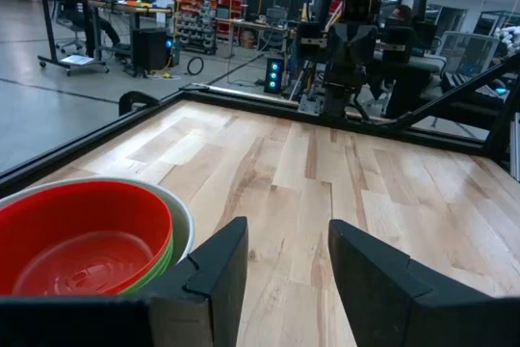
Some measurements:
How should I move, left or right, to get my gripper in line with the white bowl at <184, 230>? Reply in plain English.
For alignment with the white bowl at <184, 230>, the direction of travel is left.

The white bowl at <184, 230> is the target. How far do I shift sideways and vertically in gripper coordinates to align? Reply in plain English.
The sideways and vertical offset from the gripper's axis to the white bowl at <184, 230> is 67 mm to the left and 60 mm down.

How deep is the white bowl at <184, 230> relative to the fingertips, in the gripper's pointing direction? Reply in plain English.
Only counting the approach direction, the white bowl at <184, 230> is forward of the fingertip plane by 105 mm.

